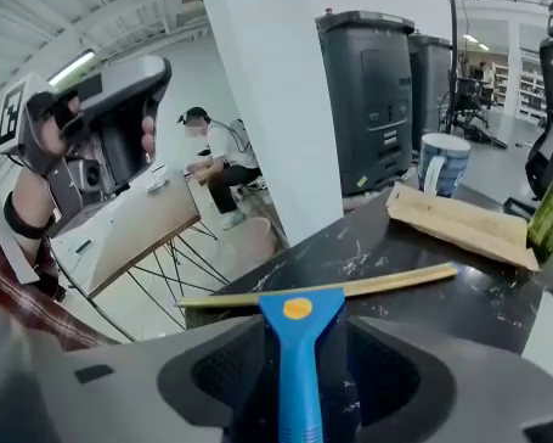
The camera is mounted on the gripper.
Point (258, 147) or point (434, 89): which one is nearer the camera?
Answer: point (258, 147)
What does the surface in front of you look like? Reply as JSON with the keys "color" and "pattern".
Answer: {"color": "black", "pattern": "white marble-like veins"}
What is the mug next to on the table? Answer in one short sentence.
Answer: The mug is next to a tan piece of cardboard.
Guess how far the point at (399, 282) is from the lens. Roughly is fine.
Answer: 0.16 metres
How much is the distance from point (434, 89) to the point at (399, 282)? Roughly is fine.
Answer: 1.63 metres
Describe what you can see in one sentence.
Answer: A blue-handled squeegee-like tool is held over a dark, marbled tabletop with a mug and a cardboard piece on it, while a hand holds another gripper device at the left and a person in a cap sits in the background near large dark bins.
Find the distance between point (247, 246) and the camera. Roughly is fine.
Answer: 1.59 metres
